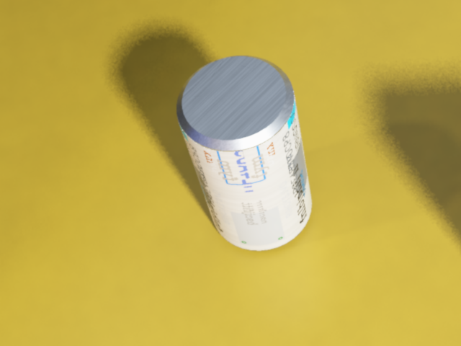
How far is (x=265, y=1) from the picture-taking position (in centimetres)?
70.1

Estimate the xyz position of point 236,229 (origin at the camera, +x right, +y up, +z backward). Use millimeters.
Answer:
(4, -35, -560)

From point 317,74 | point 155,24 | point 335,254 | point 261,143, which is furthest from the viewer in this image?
point 155,24

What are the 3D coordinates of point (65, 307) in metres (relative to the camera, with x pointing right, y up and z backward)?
(-0.106, -0.086, -0.583)

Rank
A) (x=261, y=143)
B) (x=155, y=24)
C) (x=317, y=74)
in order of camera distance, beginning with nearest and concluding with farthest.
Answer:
1. (x=261, y=143)
2. (x=317, y=74)
3. (x=155, y=24)

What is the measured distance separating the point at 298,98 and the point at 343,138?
0.048 metres

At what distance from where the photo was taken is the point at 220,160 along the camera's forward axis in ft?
1.622

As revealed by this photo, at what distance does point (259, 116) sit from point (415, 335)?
0.539ft

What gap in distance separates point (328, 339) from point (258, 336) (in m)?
0.042

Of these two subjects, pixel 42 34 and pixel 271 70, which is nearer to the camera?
pixel 271 70

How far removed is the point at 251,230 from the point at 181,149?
0.106 m

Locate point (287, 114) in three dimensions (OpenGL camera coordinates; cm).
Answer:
(3.1, 3.2, -49.0)

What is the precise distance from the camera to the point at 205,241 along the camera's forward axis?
593 millimetres

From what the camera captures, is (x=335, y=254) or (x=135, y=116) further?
(x=135, y=116)

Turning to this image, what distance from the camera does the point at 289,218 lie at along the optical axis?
558 mm

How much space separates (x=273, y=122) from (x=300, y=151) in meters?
0.050

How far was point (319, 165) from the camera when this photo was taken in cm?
61.1

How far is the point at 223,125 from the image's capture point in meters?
0.489

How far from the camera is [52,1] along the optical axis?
29.06 inches

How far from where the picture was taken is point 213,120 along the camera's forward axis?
49.2cm

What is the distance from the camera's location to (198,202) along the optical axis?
0.611m

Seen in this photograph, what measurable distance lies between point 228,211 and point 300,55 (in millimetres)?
173
